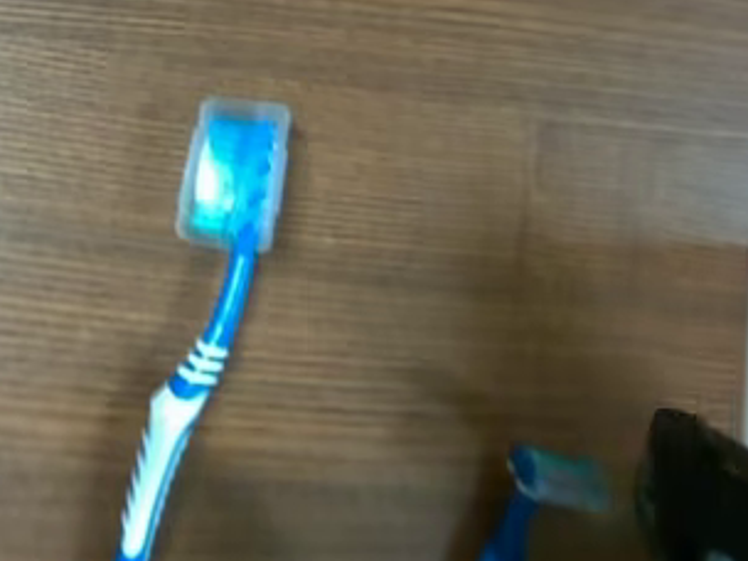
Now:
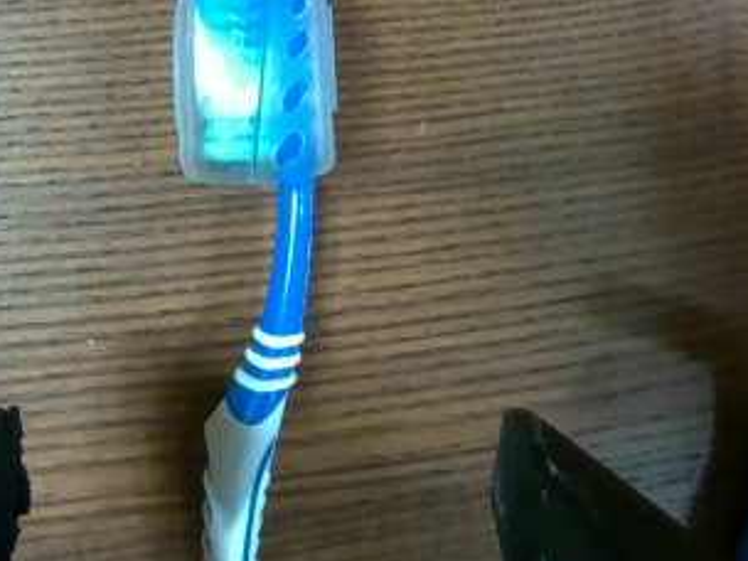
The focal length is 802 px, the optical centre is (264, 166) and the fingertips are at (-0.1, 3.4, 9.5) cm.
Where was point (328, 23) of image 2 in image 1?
[284, 161]
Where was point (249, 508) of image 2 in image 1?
[167, 465]
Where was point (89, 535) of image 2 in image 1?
[50, 465]
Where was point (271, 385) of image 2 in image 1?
[202, 379]
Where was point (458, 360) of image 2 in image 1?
[321, 396]
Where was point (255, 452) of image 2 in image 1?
[179, 426]
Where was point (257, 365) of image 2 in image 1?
[194, 364]
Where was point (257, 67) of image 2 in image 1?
[236, 178]
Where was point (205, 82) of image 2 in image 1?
[201, 181]
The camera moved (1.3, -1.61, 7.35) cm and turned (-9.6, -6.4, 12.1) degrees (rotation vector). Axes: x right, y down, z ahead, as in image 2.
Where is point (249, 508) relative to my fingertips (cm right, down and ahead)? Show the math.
Same point in image 1: (167, 465)
Lens distortion: small
With the camera's turn undone = (167, 465) rotated by (9.6, 6.4, -12.1) degrees = (307, 323)
Parallax in y = 323 - 508 = -185 px
Pixels from centre = 323 - 166 = 157 px
Depth = (focal length * move down - pixels from centre * move ahead) / parallax = (802 * (-1.61) - 157 * 7.35) / (-185) = (-1291.22 - 1153.95) / (-185) = -2445.17 / (-185) = 13.2 cm
Right of the camera = (x - centre x) * depth / focal length = (249 - 264) * 13.2 / 802 = -0.2 cm
Down from the camera = (y - centre y) * depth / focal length = (508 - 166) * 13.2 / 802 = 5.6 cm
From the fingertips = (right, down, depth) - fingertips = (-0.2, 5.6, 13.2) - (-0.1, 3.4, 9.5) = (-0.1, 2.2, 3.7) cm
Between the fingers? no
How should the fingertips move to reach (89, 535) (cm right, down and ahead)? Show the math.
Same point in image 1: (50, 465)
Lens distortion: small
With the camera's turn undone = (50, 465) rotated by (9.6, 6.4, -12.1) degrees = (200, 342)
Parallax in y = 342 - 535 = -193 px
Pixels from centre = 342 - 166 = 176 px
Depth = (focal length * move down - pixels from centre * move ahead) / parallax = (802 * (-1.61) - 176 * 7.35) / (-193) = (-1291.22 - 1293.6) / (-193) = -2584.82 / (-193) = 13.4 cm
Right of the camera = (x - centre x) * depth / focal length = (89 - 264) * 13.4 / 802 = -2.9 cm
Down from the camera = (y - centre y) * depth / focal length = (535 - 166) * 13.4 / 802 = 6.2 cm
From the fingertips = (right, down, depth) - fingertips = (-2.9, 6.2, 13.4) - (-0.1, 3.4, 9.5) = (-2.8, 2.8, 3.9) cm
Between the fingers? no
